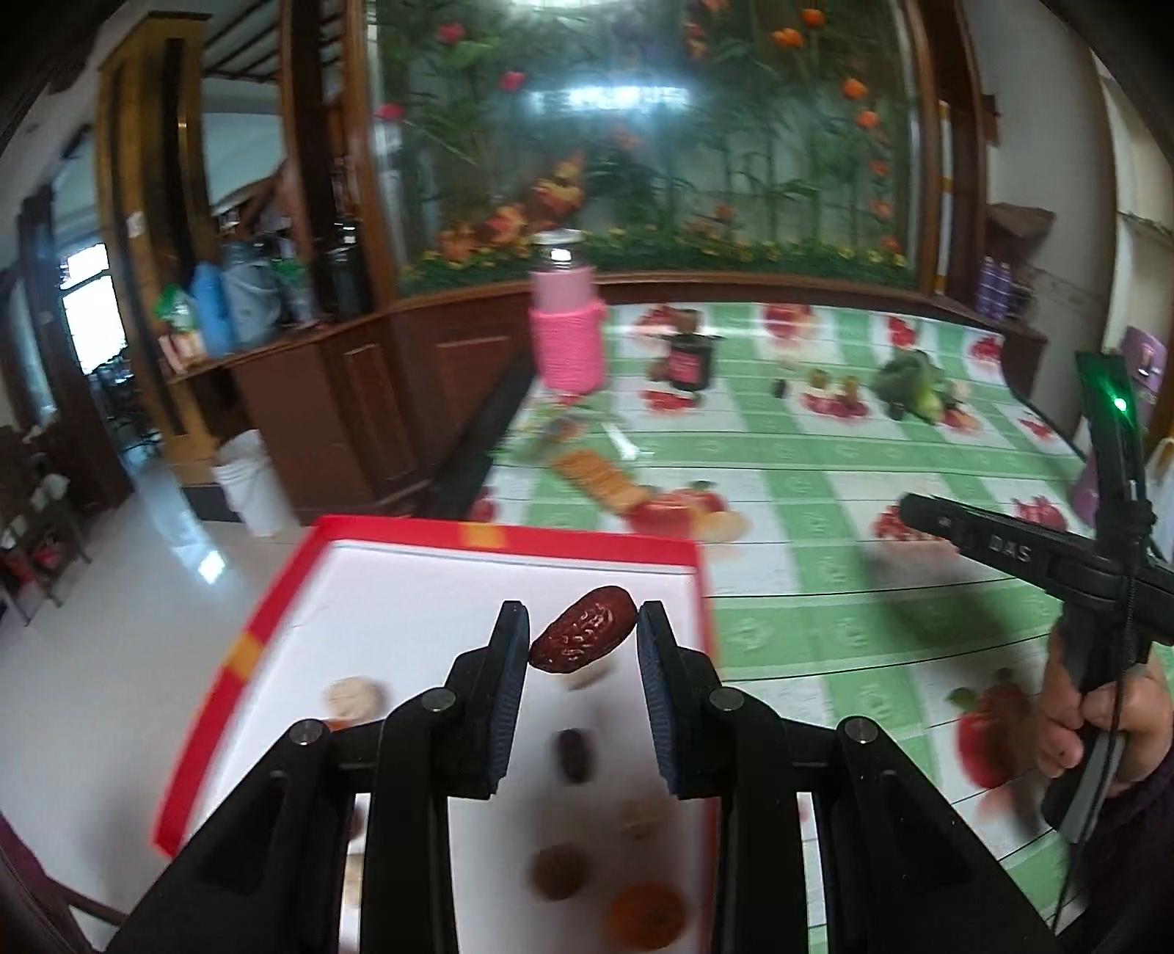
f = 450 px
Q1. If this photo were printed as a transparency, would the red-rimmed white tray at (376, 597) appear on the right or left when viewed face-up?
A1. Left

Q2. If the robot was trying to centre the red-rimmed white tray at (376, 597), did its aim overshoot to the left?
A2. No

